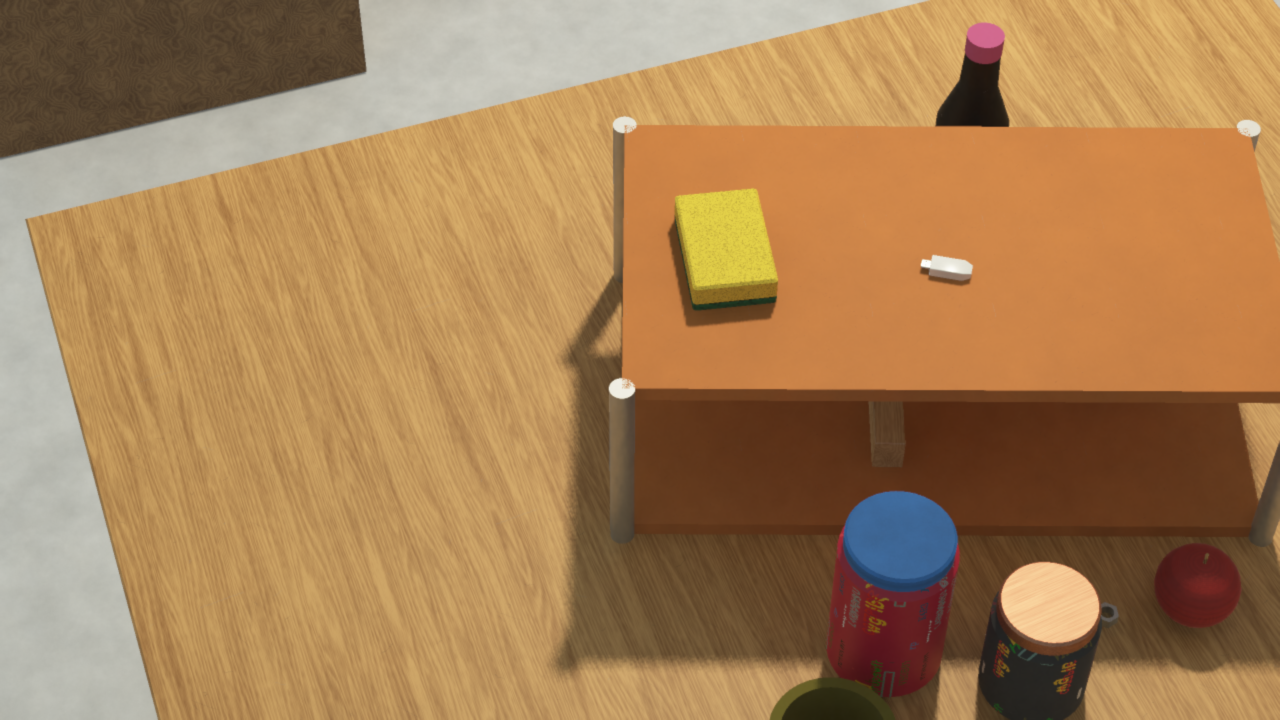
[request] Not the pixel distance, the real one: how far is the nut at column 1110, row 611 from the sponge at column 725, row 249, in m?
[reply] 0.40m
[request] Depth of the block at column 887, row 433 from the viewer, in m?
[reply] 1.87m
[request] How far does the sponge at column 725, row 249 lie from the point of view of this shot, in m?
[reply] 1.78m
[request] Tell me the distance between the camera and the plug at column 948, row 268. [m]
[reply] 1.79m
[request] Camera-to-nut at column 1110, row 611 range, in m?
[reply] 1.81m
